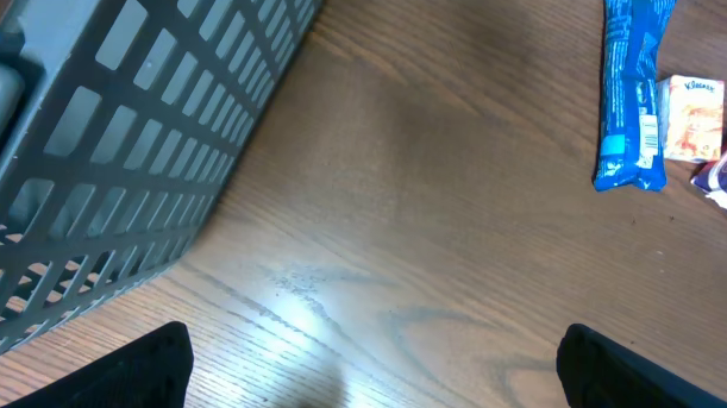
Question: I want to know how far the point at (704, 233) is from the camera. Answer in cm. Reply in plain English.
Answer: In camera coordinates, the point at (704, 233) has a depth of 36.9 cm.

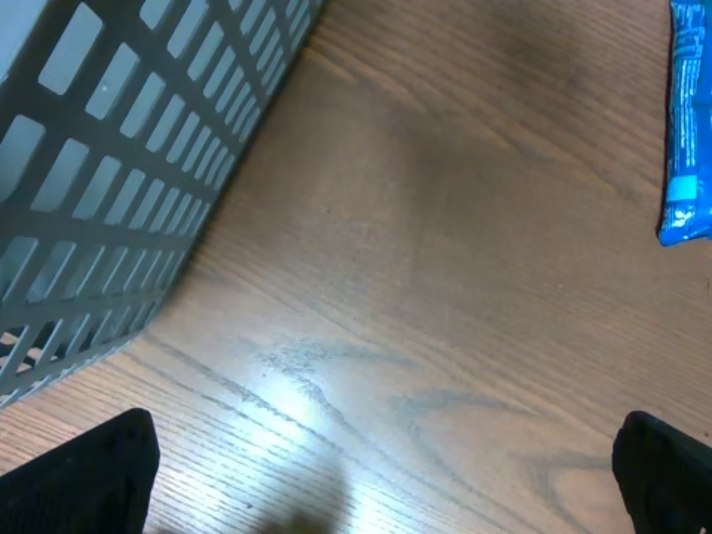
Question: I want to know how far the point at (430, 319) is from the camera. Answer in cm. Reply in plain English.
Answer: In camera coordinates, the point at (430, 319) has a depth of 36.3 cm.

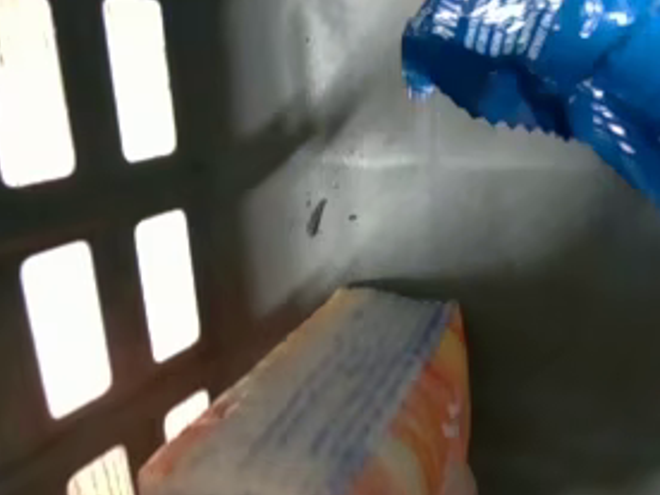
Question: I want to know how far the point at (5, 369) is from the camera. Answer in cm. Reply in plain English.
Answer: In camera coordinates, the point at (5, 369) has a depth of 11.3 cm.

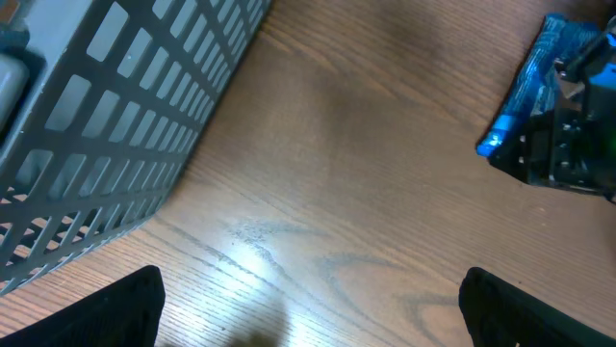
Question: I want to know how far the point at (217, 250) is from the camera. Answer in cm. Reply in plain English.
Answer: In camera coordinates, the point at (217, 250) has a depth of 35.9 cm.

